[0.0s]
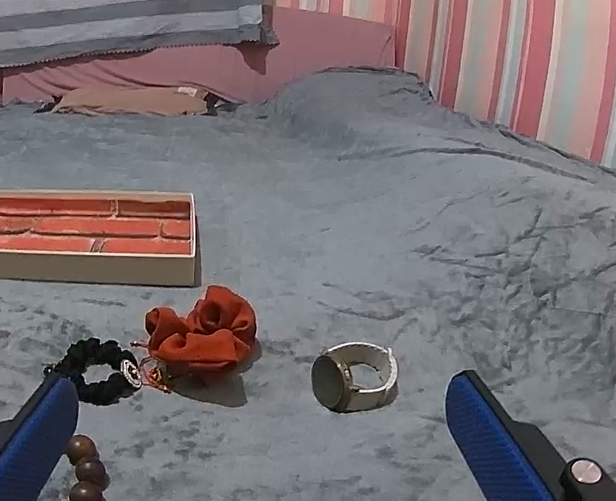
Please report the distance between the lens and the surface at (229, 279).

486 mm.

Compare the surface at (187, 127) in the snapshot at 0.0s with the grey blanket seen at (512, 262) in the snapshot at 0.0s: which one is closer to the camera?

The grey blanket seen at (512, 262) in the snapshot at 0.0s.

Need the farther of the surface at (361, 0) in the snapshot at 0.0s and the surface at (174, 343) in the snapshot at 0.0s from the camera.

The surface at (361, 0) in the snapshot at 0.0s.

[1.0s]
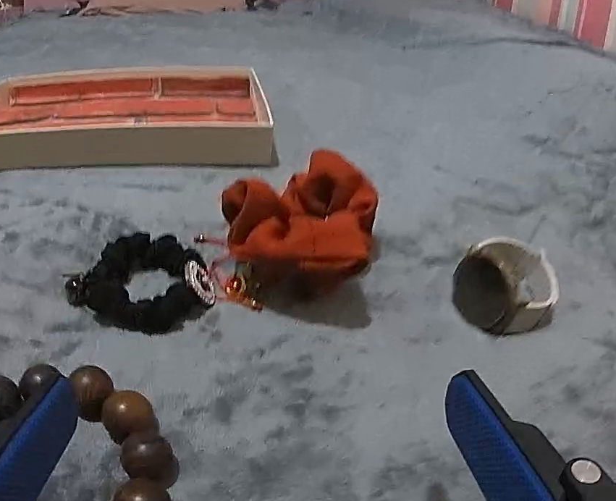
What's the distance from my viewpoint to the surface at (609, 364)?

201 mm.

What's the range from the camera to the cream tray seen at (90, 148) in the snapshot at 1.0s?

312 mm.

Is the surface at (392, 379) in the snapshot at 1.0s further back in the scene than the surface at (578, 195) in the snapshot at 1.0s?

No.

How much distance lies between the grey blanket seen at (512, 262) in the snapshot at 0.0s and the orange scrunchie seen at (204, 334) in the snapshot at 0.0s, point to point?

385 mm.

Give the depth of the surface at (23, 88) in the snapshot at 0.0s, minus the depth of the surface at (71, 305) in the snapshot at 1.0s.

1556 mm.

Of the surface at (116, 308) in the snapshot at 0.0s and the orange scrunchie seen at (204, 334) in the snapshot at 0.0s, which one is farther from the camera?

The surface at (116, 308) in the snapshot at 0.0s.

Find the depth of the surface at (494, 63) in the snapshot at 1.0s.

637 mm.

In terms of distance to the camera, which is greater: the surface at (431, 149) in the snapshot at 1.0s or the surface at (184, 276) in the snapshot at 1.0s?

The surface at (431, 149) in the snapshot at 1.0s.

